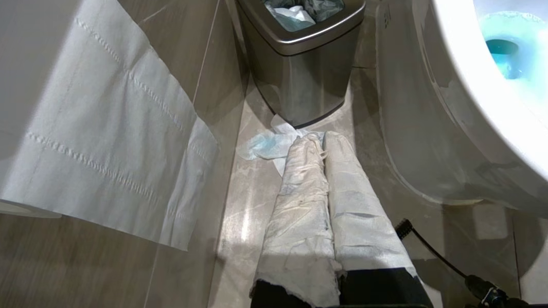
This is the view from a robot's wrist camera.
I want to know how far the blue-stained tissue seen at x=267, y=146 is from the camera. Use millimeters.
786 mm
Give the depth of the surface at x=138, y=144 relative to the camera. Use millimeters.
191 mm
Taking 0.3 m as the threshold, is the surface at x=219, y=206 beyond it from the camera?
yes
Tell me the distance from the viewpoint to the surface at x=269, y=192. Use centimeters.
74.2 cm
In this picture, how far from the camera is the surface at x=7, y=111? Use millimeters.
126 mm
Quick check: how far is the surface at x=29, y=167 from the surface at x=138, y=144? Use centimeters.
6.6 cm
